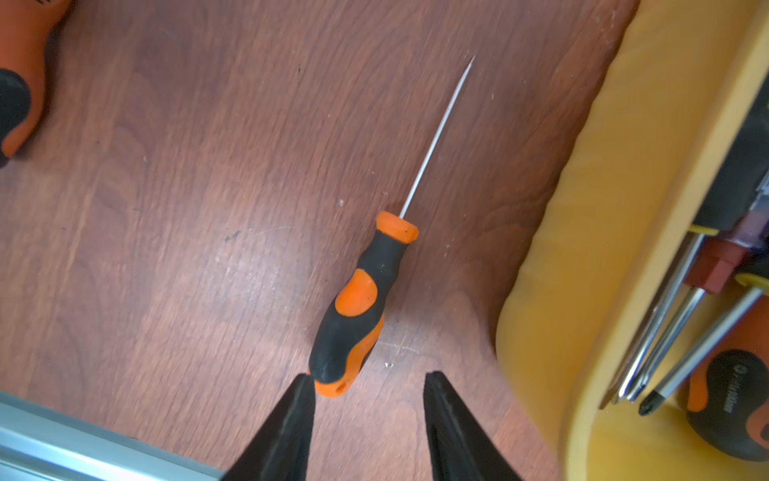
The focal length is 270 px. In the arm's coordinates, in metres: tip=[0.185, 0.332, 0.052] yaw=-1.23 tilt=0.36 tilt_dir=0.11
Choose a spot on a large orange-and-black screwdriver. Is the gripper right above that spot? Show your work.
Large orange-and-black screwdriver: at (351, 324)
Spot straight below the gripper: (369, 349)
Error right in the picture ≈ -0.008 m
Error up in the picture ≈ 0.011 m
Picture right, in the arm's axes = (cos(yaw), sin(yaw)) = (cos(-1.23), sin(-1.23)) = (0.334, -0.942)
Picture up, in the arm's axes = (-sin(yaw), cos(yaw)) = (0.942, 0.334)
Move = error right * picture right + error up * picture up = -0.008 * (0.334, -0.942) + 0.011 * (0.942, 0.334) = (0.008, 0.011) m
Target = tip + move = (0.185, 0.332) + (0.008, 0.011) = (0.193, 0.343) m
Length of the move = sqrt(0.008^2 + 0.011^2) = 0.014 m
Lined up (within 0.02 m)? 0.014 < 0.02, so yes
